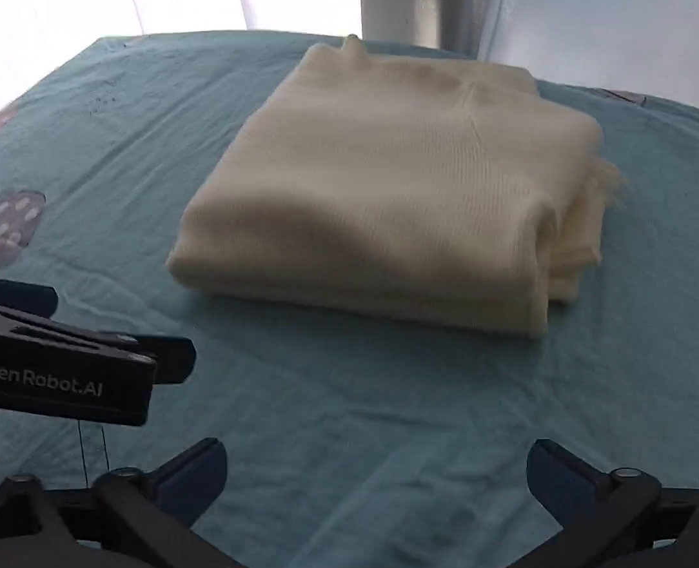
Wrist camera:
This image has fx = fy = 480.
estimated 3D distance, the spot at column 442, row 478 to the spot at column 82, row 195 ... 337 millimeters.
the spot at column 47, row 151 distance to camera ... 407 millimeters.
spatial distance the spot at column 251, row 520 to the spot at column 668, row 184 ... 340 millimeters.
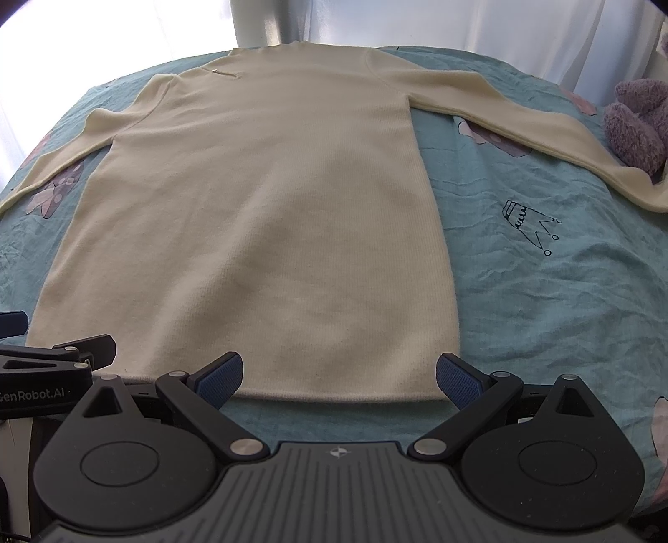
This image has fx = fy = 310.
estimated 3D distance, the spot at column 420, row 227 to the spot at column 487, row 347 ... 96 millimeters.
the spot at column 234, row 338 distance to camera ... 182 millimeters.
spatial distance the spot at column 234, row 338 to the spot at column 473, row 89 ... 390 millimeters.
